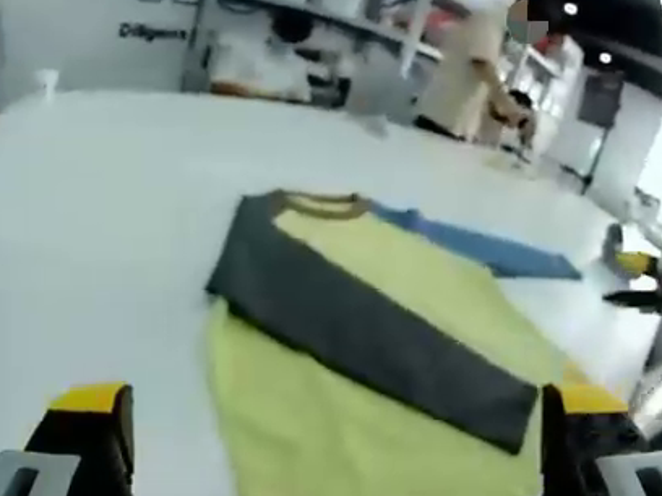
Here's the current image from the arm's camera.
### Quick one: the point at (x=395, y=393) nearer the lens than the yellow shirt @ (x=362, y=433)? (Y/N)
N

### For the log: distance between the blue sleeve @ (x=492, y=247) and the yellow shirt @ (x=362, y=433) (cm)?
42.1 cm

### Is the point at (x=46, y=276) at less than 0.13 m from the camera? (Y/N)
N

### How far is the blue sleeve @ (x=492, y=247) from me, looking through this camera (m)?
0.526 m

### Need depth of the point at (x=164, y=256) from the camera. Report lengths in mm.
304 mm

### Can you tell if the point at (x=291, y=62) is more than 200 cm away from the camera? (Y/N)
N

